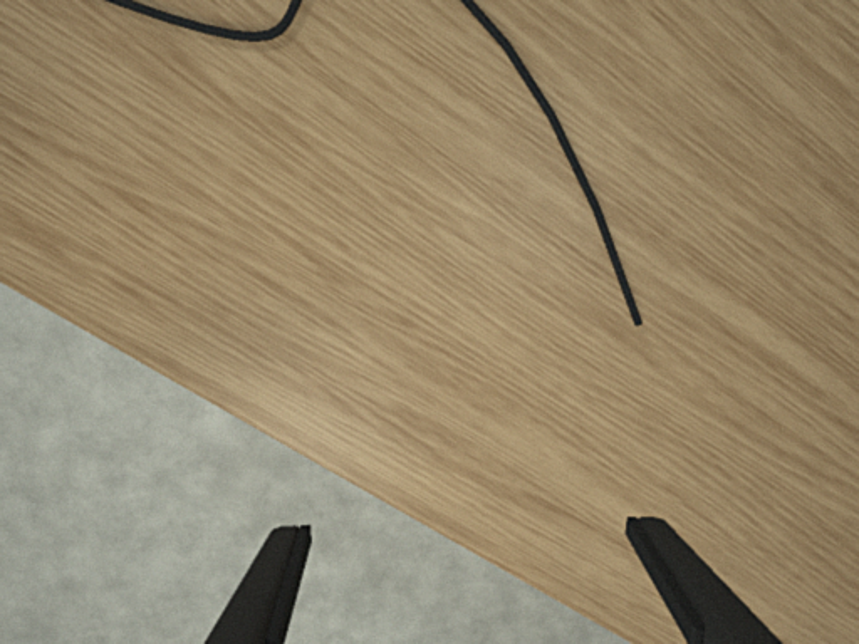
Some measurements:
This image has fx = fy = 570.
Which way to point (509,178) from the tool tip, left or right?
right
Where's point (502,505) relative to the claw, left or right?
right
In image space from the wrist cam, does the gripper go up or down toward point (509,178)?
up
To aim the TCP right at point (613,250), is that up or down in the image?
up
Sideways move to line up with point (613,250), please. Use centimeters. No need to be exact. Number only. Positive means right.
+11
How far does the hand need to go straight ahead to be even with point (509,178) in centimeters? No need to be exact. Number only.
24
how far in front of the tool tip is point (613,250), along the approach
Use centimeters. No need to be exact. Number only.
24
